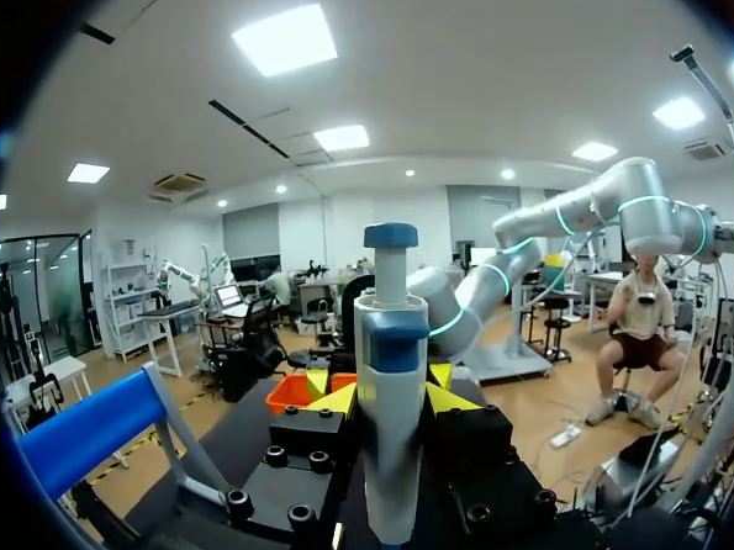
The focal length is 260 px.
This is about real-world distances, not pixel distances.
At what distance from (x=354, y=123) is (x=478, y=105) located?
1.371 metres

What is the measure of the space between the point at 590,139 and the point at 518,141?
1.106 metres

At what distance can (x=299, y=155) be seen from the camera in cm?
341.9

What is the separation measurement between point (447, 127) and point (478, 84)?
99.6 centimetres

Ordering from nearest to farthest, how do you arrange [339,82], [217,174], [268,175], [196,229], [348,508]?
[348,508]
[339,82]
[217,174]
[268,175]
[196,229]

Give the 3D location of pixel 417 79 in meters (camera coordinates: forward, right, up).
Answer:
(1.767, 0.391, 1.699)

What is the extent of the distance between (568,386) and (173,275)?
242.52 inches

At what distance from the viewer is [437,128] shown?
2.782 meters

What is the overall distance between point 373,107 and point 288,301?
344.4 centimetres

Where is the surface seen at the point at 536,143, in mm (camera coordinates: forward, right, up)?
(2805, 2338, 1920)

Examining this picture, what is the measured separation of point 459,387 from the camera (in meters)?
0.662

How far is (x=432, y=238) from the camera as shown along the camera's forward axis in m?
5.274

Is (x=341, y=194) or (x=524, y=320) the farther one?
(x=341, y=194)

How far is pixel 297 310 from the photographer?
15.800 ft

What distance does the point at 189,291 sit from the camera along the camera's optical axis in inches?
176.24

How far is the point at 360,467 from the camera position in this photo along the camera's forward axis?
0.393 metres

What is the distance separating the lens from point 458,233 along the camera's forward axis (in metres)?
5.240

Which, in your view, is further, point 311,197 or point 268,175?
point 311,197

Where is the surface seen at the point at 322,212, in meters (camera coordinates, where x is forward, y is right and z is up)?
(5.515, -0.969, 1.348)

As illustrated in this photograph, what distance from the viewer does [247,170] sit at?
139.98 inches

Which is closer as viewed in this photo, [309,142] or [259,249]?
[309,142]

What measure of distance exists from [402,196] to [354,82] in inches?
139.72

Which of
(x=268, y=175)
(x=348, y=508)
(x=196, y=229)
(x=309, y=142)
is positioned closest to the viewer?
(x=348, y=508)
